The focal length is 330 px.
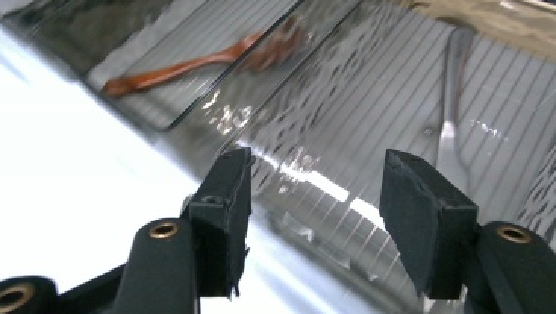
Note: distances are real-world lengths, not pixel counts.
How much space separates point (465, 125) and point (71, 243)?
0.986ft

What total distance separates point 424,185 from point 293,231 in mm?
153

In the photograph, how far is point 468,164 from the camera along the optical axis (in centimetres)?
22.6

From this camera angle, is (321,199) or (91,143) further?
(91,143)

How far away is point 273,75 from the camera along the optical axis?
9.18 inches

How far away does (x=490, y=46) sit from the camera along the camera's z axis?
270 mm

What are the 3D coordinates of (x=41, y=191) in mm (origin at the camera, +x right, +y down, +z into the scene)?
(-188, 28, 265)

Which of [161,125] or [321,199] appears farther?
[161,125]

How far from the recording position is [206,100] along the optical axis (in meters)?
0.190

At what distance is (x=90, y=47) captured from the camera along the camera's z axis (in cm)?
30.2

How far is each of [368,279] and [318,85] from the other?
12.9cm

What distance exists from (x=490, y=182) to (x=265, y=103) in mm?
161

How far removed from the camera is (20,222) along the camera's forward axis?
255mm

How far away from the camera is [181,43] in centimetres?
32.0

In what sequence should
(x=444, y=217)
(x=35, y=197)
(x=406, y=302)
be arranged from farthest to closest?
(x=35, y=197) → (x=406, y=302) → (x=444, y=217)

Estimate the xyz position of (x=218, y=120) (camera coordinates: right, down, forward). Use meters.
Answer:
(-0.038, -0.023, 0.211)

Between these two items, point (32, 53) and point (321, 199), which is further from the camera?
point (32, 53)

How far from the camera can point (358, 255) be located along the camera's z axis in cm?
21.0

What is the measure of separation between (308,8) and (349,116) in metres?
0.085

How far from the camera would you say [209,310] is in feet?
0.681

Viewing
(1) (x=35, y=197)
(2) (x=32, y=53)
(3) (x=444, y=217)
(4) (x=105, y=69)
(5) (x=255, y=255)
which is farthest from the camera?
(2) (x=32, y=53)

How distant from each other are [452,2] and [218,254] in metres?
0.305

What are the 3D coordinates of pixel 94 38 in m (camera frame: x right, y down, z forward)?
(-0.168, -0.108, 0.300)
